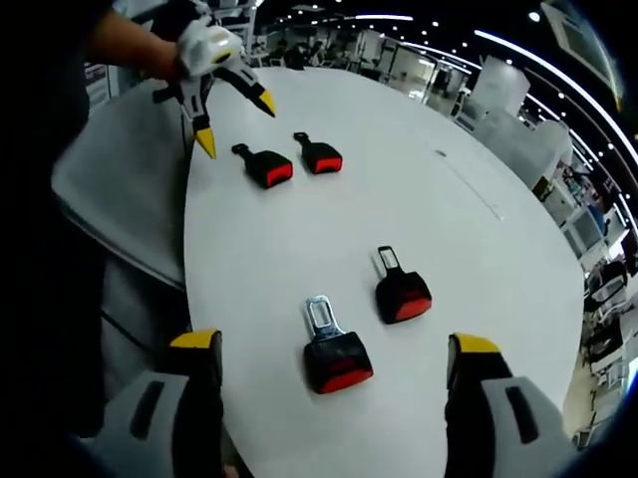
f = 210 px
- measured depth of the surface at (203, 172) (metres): 0.297
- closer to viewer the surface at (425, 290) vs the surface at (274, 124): surface at (425, 290)
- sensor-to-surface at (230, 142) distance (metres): 0.362
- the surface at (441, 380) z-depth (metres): 0.166
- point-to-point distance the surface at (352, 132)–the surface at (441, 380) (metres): 0.509
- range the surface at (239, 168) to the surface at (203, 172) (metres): 0.064
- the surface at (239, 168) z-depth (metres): 0.313
